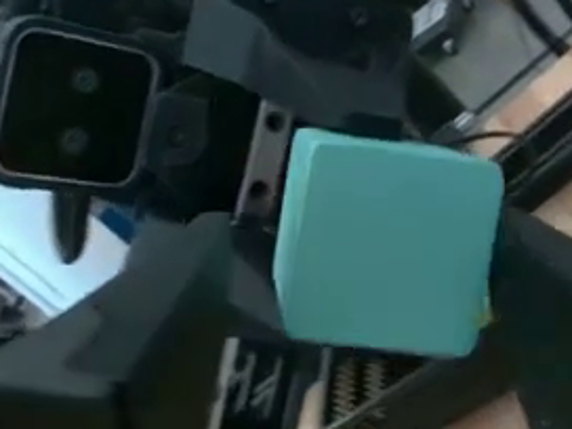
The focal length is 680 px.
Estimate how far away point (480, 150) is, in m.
0.582
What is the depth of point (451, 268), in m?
0.102
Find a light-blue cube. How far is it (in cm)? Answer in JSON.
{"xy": [392, 202], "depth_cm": 10.2}
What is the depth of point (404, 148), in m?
0.103
